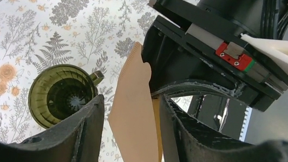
Operator: Is the gripper going to be short of the dripper at column 62, row 98 even after moving 0.27 m in the direction it points?
Robot: no
Operator: The dripper at column 62, row 98, left of the hand or right of it?
Robot: left
Operator: State the distance between the gripper fingertips and the coffee filter at column 133, row 131.
Robot: 0.06 m
